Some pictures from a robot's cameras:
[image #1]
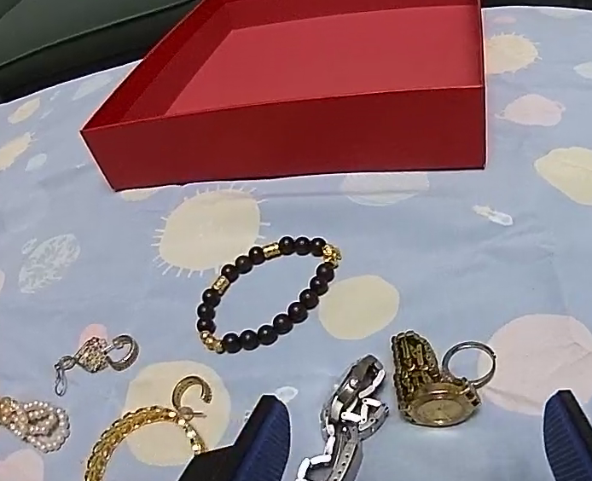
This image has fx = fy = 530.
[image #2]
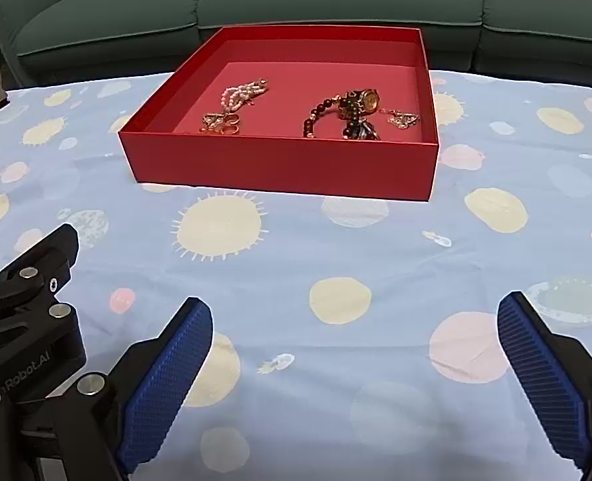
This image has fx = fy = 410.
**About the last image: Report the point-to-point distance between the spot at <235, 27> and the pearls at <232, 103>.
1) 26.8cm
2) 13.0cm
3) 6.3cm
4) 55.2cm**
2)

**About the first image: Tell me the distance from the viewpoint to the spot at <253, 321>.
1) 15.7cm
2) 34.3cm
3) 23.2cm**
3)

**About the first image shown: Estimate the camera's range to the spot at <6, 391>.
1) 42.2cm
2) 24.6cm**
2)

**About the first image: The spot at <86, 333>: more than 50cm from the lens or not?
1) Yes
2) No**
2)

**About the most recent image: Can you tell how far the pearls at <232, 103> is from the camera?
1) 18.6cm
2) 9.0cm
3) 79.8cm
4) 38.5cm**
4)

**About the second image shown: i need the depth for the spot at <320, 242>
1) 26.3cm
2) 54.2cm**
1)

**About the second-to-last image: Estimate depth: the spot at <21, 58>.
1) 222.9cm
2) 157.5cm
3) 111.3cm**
3)

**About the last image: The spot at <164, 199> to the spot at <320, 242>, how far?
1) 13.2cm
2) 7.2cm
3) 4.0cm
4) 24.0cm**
1)

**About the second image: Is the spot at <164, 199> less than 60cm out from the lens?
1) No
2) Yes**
2)

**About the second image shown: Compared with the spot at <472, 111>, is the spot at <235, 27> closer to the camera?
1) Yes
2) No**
2)

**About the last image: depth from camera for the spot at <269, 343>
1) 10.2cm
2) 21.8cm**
2)

